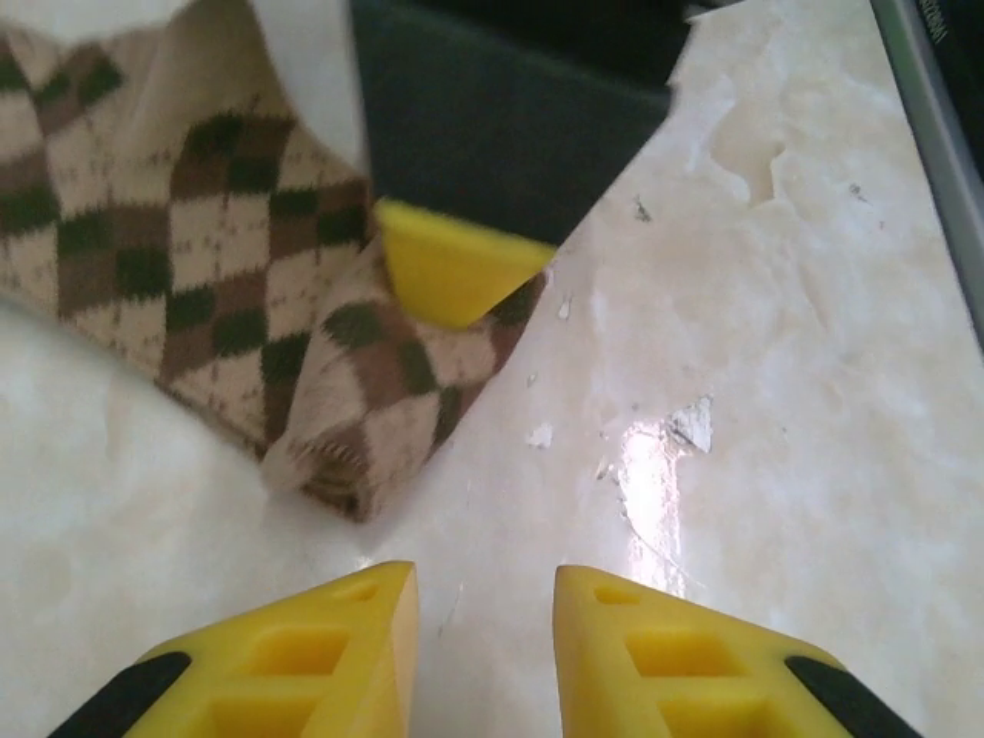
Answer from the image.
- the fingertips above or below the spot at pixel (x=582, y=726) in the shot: Above.
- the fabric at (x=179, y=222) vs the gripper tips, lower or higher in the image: Higher.
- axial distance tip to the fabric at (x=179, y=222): 8 centimetres.
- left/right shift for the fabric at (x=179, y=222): 8 centimetres left.
